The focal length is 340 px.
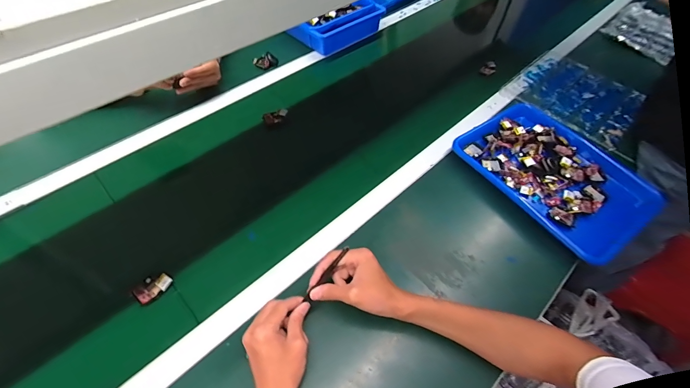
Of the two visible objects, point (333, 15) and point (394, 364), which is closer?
point (394, 364)

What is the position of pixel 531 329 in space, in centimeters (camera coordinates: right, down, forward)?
(23.8, 17.3, 43.3)

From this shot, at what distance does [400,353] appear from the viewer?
1.534 feet

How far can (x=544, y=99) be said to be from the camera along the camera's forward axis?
0.821 meters

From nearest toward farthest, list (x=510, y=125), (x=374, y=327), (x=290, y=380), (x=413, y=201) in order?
(x=290, y=380) → (x=374, y=327) → (x=413, y=201) → (x=510, y=125)

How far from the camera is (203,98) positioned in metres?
0.809

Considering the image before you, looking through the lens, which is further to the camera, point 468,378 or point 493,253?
point 493,253

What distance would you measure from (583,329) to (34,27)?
0.987 metres

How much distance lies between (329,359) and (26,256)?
656 millimetres

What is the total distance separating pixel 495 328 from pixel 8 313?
33.69 inches

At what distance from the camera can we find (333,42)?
90.3cm

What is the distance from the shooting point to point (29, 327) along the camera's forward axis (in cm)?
67.0

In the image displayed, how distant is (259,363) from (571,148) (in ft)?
2.250

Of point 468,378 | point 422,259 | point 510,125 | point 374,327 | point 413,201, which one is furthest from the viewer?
point 510,125

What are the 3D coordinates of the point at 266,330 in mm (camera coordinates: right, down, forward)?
(-95, 165, 409)

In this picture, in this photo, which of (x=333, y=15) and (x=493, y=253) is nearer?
(x=493, y=253)

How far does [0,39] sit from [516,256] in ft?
2.060

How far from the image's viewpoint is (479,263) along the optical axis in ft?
1.822

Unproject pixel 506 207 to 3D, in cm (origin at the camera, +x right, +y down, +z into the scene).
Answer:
(30.1, 2.6, 63.0)

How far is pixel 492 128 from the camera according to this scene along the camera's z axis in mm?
714

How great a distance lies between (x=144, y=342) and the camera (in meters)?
0.478

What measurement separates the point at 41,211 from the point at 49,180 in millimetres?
61

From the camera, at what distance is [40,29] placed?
7.36 inches
